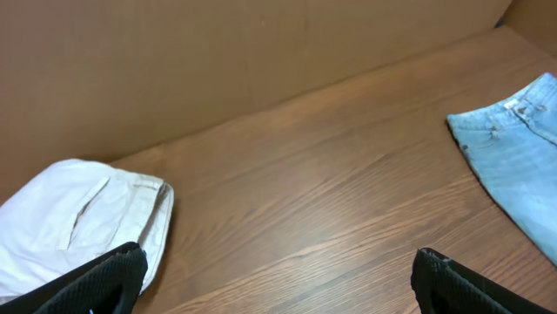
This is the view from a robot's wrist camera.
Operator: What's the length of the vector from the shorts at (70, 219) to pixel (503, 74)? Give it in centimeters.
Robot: 108.2 centimetres
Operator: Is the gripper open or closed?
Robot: Open
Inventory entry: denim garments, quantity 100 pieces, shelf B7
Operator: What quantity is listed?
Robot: 100 pieces
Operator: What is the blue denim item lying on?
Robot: It is lying on the brown wood-grain surface.
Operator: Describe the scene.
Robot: A brown wood-grain surface has a folded white garment at the left and a blue denim garment at the right. A plain brown wall runs along the back. Two dark gripper fingers reach in from the bottom edge.
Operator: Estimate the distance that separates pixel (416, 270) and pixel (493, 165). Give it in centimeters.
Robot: 69.4 centimetres
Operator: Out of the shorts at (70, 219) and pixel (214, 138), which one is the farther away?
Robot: pixel (214, 138)
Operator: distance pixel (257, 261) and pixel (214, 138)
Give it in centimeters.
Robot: 32.3 centimetres
